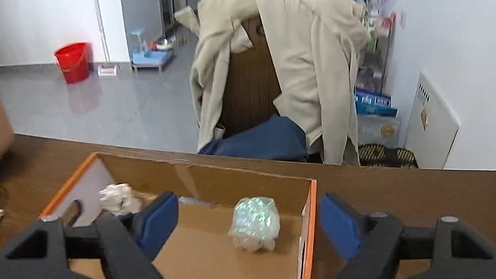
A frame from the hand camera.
### Compared with the shiny greenish plastic wad, does the beige coat have more room between it and the photo's top edge?
no

### In a depth visualization where nearer surfaces are drawn brighter, which would appear brighter, the beige coat or the shiny greenish plastic wad?
the shiny greenish plastic wad

### If you scatter-plot the objects' pixel coordinates on matplotlib's default y-up axes without inverting them, which of the beige coat or the shiny greenish plastic wad is plotted lower?
the beige coat

